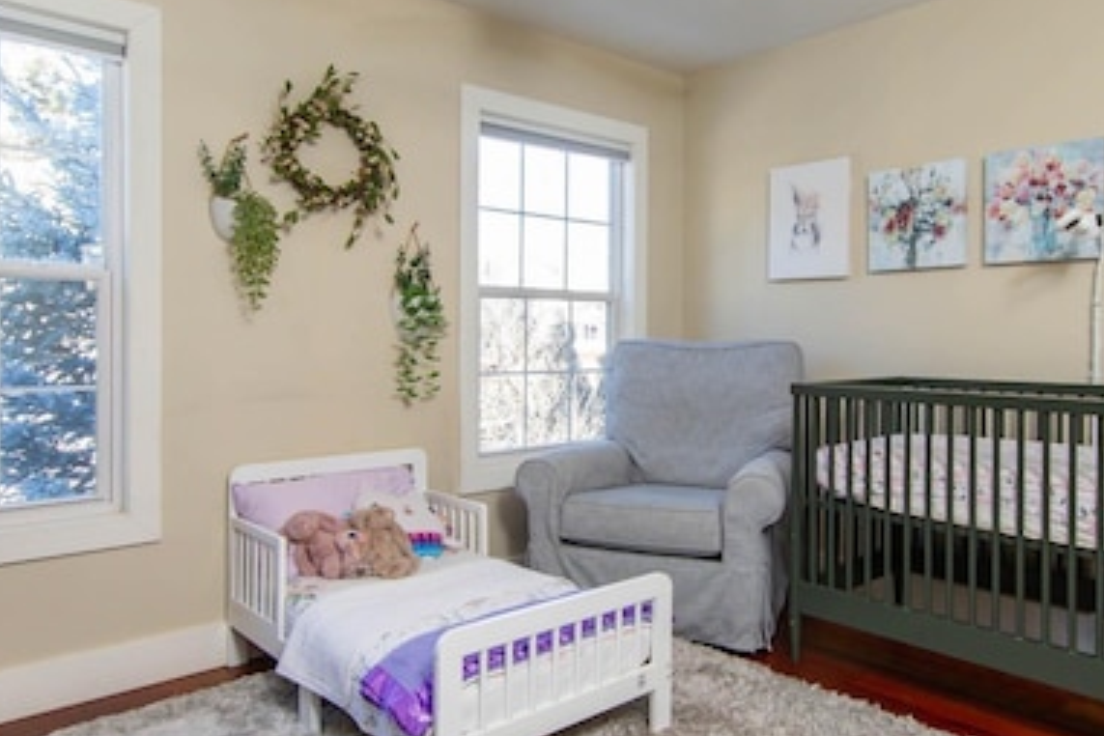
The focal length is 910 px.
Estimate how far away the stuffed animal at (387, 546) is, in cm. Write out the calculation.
Edges: (380, 505), (380, 578)
Real size ≈ 21.8 cm
Size in pixels = 578 − 505 = 73 px
Distance = focal length × real size / size in pixels = 910 × 21.8 / 73 = 271.8 cm
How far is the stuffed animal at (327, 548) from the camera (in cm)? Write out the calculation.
Edges: (286, 544), (361, 544)
Real size ≈ 21.8 cm
Size in pixels = 361 − 286 = 75 px
Distance = focal length × real size / size in pixels = 910 × 21.8 / 75 = 264.5 cm
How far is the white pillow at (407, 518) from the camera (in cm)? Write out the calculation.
Edges: (365, 494), (441, 546)
Real size ≈ 30.7 cm
Size in pixels = √((441 − 365)² + (546 − 494)²) = 92 px
Distance = focal length × real size / size in pixels = 910 × 30.7 / 92 = 303.7 cm
